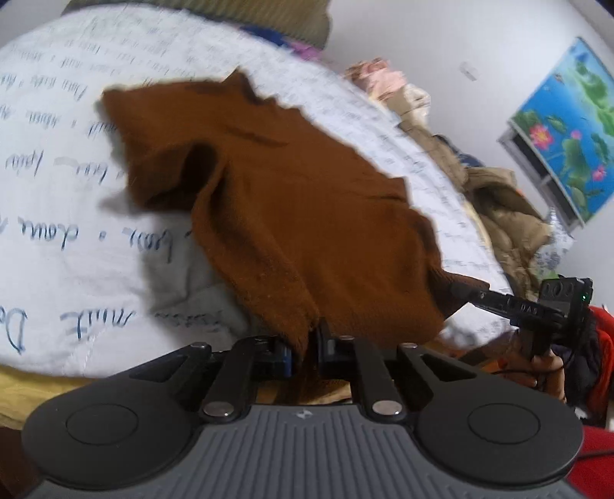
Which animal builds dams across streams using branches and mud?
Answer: Beavers build dams out of branches and mud.
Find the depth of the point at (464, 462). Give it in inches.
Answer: 1.5 in
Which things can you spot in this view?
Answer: I can see a brown garment, a bed with a white patterned cover, black grippers, a pile of clothes and a colourful floral picture on the wall.
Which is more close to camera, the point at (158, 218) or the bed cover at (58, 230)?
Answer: the bed cover at (58, 230)
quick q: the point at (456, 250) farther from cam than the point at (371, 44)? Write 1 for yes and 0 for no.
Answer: 0
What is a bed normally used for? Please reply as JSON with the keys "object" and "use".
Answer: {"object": "bed", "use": "sleeping or resting on"}
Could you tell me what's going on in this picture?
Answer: A black gripper is holding part of a brown garment that is spread over a bed with a white patterned cover, while another black gripper reaches in from the right.
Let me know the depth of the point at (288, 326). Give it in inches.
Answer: 4.6 in
